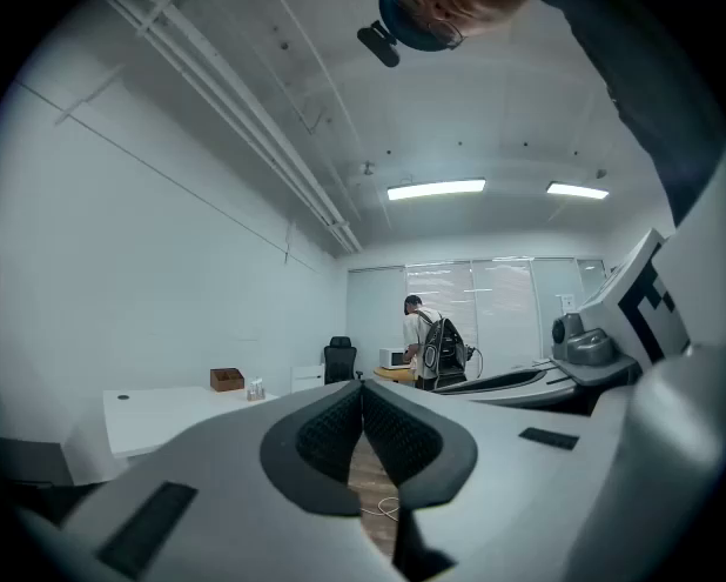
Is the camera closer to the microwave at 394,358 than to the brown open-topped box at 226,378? No.
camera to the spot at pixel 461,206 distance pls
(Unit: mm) 2945 millimetres.
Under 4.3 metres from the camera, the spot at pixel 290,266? Yes.
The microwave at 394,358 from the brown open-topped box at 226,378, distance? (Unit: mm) 1749 millimetres.
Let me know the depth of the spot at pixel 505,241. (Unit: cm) 256.9 centimetres.
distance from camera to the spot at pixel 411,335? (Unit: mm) 1574 millimetres.
